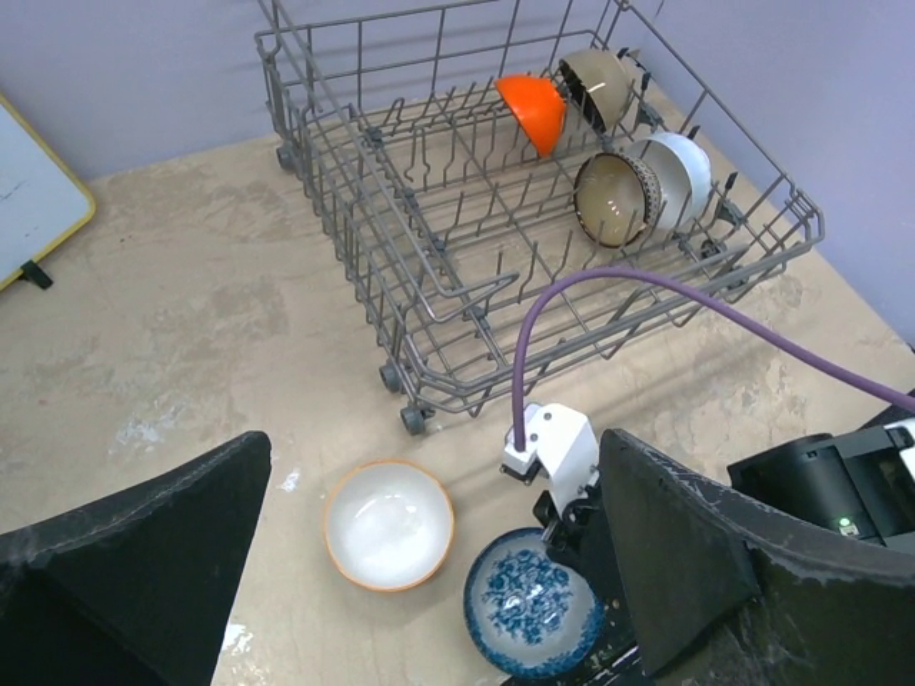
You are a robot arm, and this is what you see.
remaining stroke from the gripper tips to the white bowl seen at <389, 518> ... 15.2 centimetres.
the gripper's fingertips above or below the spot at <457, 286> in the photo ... Below.
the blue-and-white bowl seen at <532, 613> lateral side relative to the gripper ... Right.
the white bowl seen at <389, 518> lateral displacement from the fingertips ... Left 6.1 centimetres.
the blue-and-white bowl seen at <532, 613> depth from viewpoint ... 49.4 centimetres.
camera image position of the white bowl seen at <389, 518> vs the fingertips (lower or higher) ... Lower.
